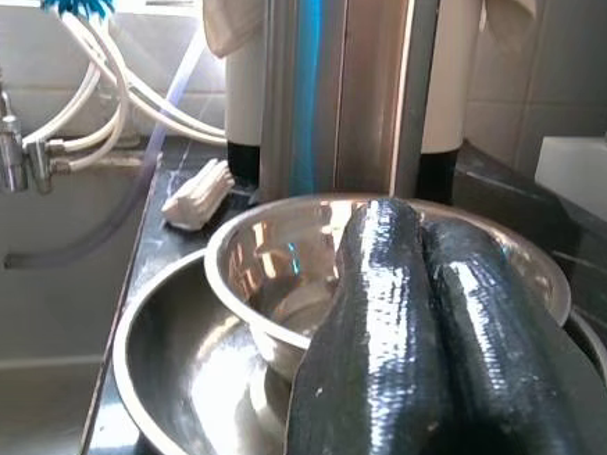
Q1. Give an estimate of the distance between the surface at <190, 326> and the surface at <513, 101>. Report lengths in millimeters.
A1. Approximately 561 millimeters.

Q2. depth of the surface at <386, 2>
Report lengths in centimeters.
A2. The surface at <386, 2> sits about 32.0 centimeters away.

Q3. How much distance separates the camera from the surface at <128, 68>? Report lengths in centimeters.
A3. Estimated at 55.0 centimeters.

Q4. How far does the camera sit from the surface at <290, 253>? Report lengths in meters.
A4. 0.269 meters.

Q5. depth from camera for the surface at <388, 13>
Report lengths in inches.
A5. 12.7 inches.

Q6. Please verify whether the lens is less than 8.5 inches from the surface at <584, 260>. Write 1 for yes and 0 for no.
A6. 0

